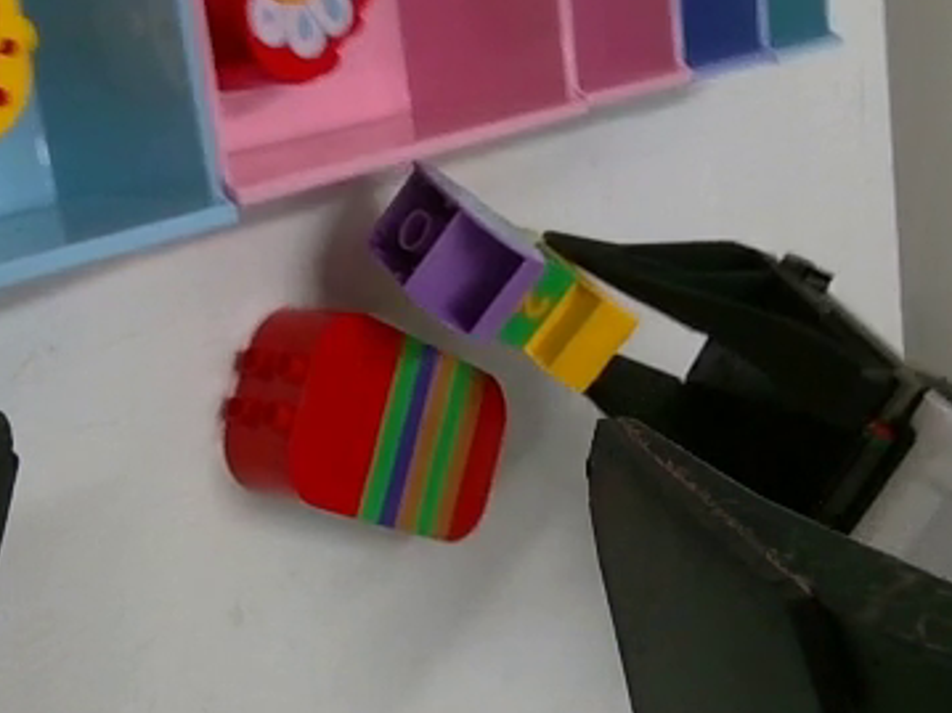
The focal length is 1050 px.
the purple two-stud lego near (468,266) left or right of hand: right
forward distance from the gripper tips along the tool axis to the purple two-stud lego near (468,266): 14 cm
